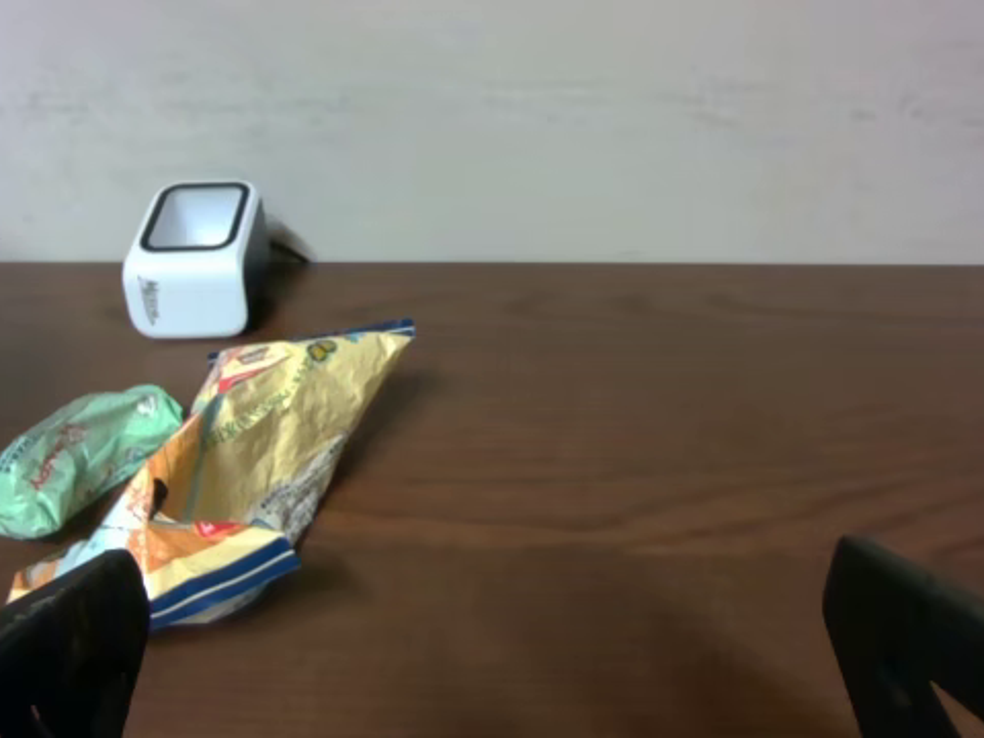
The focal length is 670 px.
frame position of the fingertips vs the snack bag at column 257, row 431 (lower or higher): lower
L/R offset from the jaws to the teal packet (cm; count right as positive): -20.2
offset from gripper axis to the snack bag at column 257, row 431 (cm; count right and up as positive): (-11.1, -9.7)
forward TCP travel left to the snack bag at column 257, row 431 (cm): 21.7
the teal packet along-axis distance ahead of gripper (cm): 21.9
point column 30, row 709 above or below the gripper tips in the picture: below
